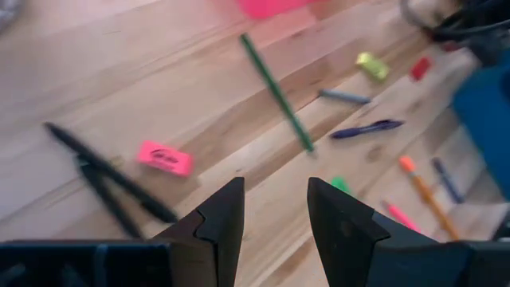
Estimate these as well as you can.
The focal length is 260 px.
Operator: What distance is the black pen at pixel 156,208 from the camera at? Use a full sentence.
Robot: The camera depth at the black pen at pixel 156,208 is 24.0 cm.
Operator: Looking at the picture, what's the actual width of the pink eraser at pixel 158,155? Use a full sentence.
Robot: Measured across, the pink eraser at pixel 158,155 comes to 2.1 cm.
Operator: Which is the closer of the two, the pink eraser at pixel 158,155 or the long green stick? Use a full sentence.
Robot: Between the pink eraser at pixel 158,155 and the long green stick, the one more in the foreground is the pink eraser.
Operator: Report the longest visible dimension of the pink eraser at pixel 158,155. Use a full sentence.
Robot: End to end, the pink eraser at pixel 158,155 spans about 5.1 cm.
